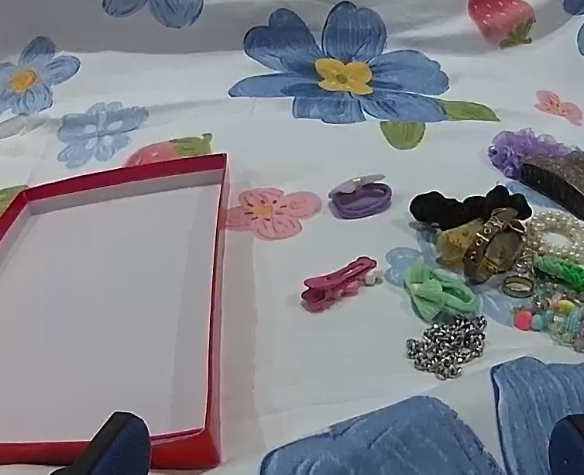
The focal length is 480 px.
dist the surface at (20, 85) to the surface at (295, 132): 38 cm.
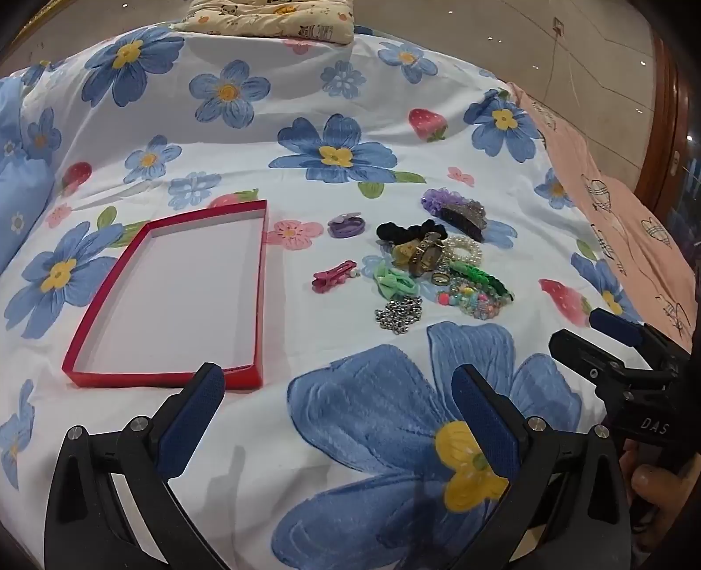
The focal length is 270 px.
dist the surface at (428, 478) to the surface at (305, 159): 58 cm.
